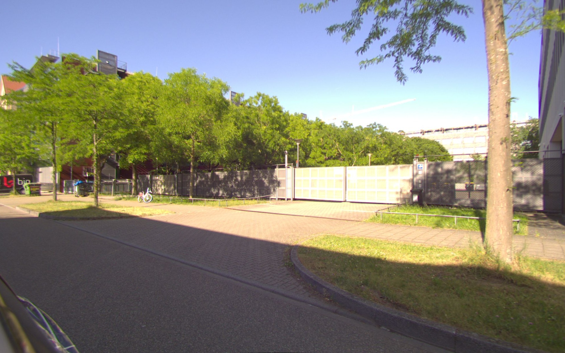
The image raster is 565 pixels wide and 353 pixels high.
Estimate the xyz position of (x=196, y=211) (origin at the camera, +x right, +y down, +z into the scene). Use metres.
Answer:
(-3.83, 1.61, 13.74)

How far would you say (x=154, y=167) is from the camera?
3821 centimetres

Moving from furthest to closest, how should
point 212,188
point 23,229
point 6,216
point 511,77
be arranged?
point 212,188
point 6,216
point 23,229
point 511,77

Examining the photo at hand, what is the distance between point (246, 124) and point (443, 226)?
62.5ft

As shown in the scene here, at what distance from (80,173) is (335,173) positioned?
36.3 m

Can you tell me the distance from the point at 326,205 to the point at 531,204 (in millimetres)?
8574

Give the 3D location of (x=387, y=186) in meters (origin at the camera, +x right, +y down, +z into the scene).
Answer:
(5.94, 0.55, 15.94)

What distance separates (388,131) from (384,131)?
0.54m

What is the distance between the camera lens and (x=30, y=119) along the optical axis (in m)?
17.4

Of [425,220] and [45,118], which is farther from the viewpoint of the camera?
[45,118]

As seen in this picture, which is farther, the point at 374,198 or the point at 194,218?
the point at 374,198

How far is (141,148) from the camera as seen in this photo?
2019 centimetres

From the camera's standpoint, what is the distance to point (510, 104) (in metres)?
4.04

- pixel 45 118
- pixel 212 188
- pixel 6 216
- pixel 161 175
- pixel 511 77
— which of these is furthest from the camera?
pixel 161 175

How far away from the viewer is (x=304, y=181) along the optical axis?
19.6m

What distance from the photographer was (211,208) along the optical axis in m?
14.8

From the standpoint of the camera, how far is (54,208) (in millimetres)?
15147

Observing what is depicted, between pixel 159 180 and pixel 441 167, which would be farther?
pixel 159 180

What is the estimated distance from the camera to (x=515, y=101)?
13.3 feet

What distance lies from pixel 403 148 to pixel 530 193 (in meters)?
28.0

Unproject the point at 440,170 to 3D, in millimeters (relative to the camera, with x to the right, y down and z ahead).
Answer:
(7863, -222, 14171)

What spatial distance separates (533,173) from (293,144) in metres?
15.3

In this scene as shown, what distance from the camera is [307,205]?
635 inches
